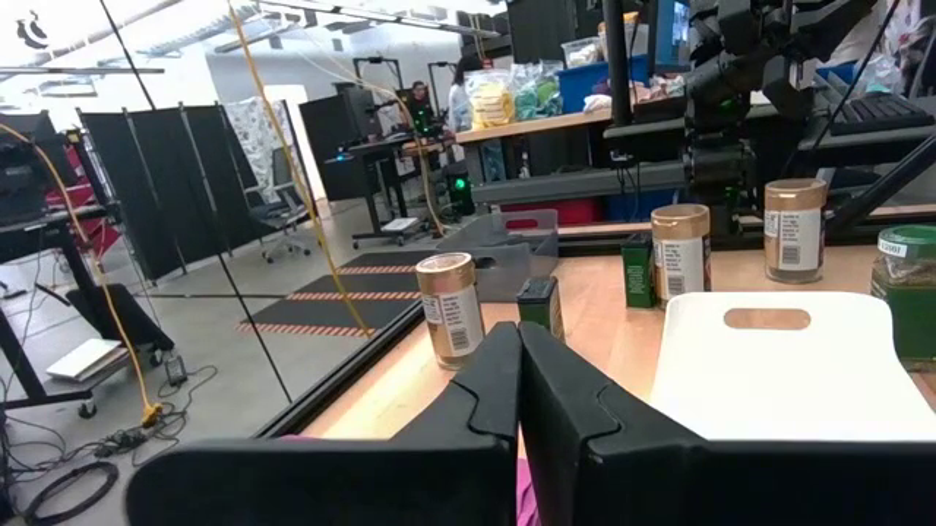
how far r the fingers from the tan-lidded spice jar @ column 680, row 221 About 17.1 inches from the tan-lidded spice jar @ column 680, row 221.
how far r the fingers from the lid @ column 904, row 241 About 15.0 inches from the lid @ column 904, row 241.
